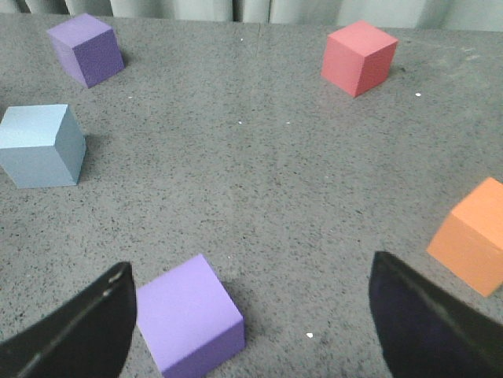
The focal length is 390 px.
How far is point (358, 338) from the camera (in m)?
0.309
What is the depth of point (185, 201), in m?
0.395
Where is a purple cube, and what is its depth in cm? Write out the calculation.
Position in the image: (189, 318)
Edge pixels: (148, 346), (230, 297)
Size in pixels = sqrt((230 - 148)^2 + (346 - 297)^2) = 96 px
True size ≈ 6.0 cm
Distance from the camera = focal length * true size / size in pixels = 390 * 6.0 / 96 = 24.4 cm
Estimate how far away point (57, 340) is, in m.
0.074
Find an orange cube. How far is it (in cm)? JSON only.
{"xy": [471, 237], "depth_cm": 30.6}
